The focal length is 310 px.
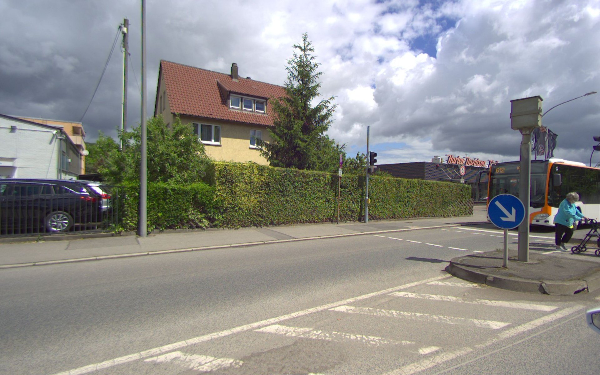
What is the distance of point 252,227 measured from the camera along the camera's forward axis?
10.8 m

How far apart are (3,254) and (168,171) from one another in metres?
4.47

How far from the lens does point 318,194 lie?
12.8 m

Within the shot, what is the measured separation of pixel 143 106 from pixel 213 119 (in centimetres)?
1470

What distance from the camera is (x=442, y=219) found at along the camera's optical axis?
50.8 ft

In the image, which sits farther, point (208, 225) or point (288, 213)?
point (288, 213)

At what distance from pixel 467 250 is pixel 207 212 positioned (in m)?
7.72

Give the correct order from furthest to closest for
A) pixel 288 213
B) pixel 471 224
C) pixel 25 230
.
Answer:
1. pixel 471 224
2. pixel 288 213
3. pixel 25 230

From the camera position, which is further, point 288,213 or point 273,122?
point 273,122

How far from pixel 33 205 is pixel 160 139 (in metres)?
3.72

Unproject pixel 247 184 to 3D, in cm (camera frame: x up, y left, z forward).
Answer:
(18, 193, 1082)

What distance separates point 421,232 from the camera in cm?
1107

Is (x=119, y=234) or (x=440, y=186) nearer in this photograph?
(x=119, y=234)

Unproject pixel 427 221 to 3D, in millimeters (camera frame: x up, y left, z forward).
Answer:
(-1427, -5918, 14504)

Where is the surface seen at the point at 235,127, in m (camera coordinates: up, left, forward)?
(4.71, 5.21, 24.11)

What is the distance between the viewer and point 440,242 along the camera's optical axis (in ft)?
29.2

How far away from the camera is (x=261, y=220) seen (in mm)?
11293

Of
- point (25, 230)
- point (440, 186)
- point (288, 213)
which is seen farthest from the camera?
point (440, 186)

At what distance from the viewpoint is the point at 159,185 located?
9230mm

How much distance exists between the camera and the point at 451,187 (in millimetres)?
18351

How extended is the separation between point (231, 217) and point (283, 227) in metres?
1.85

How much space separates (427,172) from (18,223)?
30.7 meters

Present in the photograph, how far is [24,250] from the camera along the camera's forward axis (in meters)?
6.69
